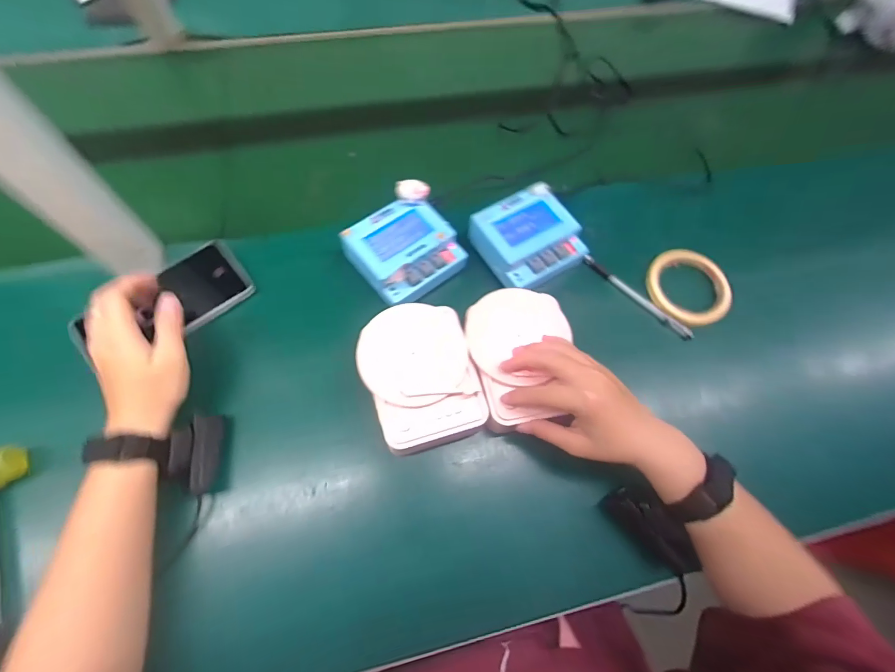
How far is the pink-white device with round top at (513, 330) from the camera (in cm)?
38.3
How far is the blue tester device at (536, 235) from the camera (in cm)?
46.1
